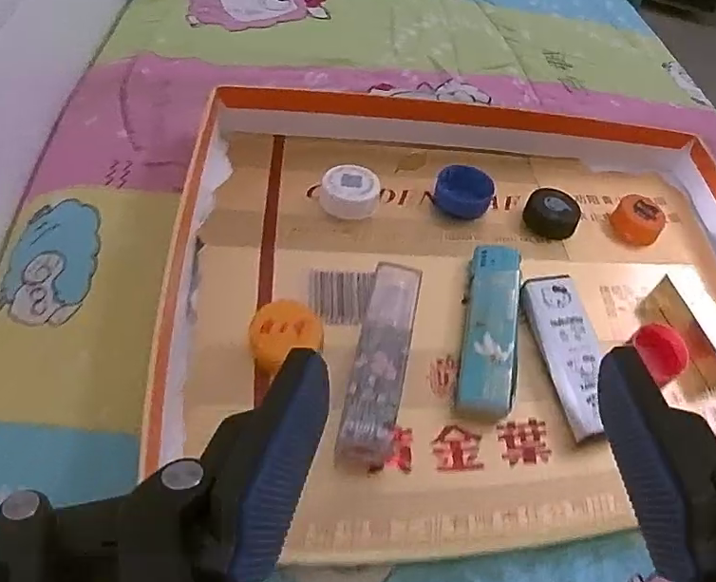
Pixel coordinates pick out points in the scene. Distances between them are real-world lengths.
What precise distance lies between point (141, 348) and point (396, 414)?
109 mm

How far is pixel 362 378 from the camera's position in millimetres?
213

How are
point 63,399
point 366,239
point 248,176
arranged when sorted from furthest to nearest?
1. point 248,176
2. point 366,239
3. point 63,399

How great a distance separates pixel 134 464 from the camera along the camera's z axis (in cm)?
20.3

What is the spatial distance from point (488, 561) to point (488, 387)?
69mm

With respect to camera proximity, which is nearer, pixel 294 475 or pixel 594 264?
pixel 294 475

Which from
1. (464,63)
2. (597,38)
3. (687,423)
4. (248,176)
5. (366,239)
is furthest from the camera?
(597,38)

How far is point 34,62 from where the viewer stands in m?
0.278

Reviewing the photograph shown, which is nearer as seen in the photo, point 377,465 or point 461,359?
point 377,465

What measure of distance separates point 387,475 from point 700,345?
0.161 meters

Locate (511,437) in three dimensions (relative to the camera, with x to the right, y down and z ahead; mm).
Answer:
(59, 60, 225)

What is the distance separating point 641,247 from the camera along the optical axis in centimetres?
29.4

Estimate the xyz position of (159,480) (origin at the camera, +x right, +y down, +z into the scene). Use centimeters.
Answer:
(-3.2, 3.0, 8.4)

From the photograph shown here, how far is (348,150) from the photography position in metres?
0.316

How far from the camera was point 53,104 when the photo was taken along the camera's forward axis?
31.3 cm

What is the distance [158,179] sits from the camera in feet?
0.956

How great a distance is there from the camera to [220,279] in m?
0.250

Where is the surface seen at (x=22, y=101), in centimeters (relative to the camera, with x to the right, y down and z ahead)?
(-19.0, -9.4, 27.1)

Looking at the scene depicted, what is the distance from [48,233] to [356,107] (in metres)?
0.176

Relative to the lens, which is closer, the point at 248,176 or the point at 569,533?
the point at 569,533

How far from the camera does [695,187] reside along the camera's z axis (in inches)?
12.53

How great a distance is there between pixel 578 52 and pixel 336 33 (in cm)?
20.4

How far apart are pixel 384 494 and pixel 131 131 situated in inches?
9.34
